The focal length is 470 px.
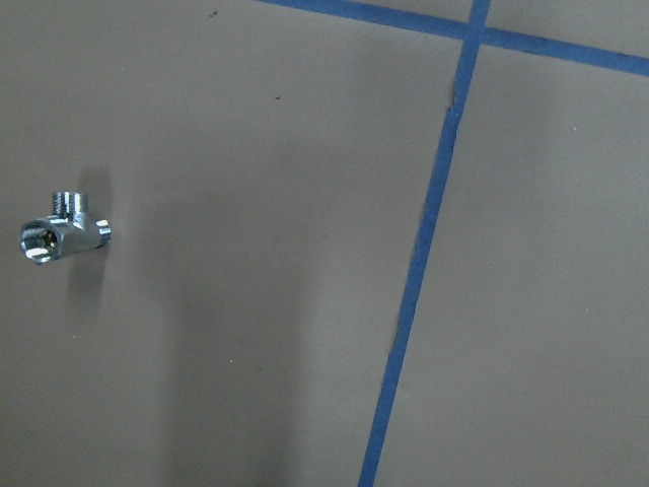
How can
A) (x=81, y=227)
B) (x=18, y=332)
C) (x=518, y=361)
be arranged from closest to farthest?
(x=81, y=227)
(x=518, y=361)
(x=18, y=332)

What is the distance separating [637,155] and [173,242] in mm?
294

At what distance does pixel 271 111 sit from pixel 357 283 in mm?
122

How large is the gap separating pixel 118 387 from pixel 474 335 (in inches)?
9.52

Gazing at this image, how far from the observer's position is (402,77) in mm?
286

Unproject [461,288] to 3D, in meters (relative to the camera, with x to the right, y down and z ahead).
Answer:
(0.087, 0.030, 0.298)

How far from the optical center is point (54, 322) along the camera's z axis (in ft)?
1.05

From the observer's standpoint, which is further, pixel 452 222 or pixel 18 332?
pixel 18 332

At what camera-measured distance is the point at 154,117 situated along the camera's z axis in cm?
29.9

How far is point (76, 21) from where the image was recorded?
296 mm

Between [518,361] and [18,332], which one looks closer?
[518,361]

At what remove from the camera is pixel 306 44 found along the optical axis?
0.29m

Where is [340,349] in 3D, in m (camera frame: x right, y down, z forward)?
(0.010, 0.071, 0.308)

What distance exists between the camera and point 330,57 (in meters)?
0.29

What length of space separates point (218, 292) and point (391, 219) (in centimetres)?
12.3

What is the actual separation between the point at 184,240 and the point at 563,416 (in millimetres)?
272

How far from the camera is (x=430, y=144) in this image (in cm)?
28.9

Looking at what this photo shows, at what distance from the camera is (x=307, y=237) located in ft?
0.99

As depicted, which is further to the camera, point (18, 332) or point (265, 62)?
point (18, 332)

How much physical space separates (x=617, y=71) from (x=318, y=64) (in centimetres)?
17.8

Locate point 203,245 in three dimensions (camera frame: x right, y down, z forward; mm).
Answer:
(-79, 2, 306)

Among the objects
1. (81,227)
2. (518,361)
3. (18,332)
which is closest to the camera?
(81,227)

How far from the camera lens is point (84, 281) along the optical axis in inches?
12.38
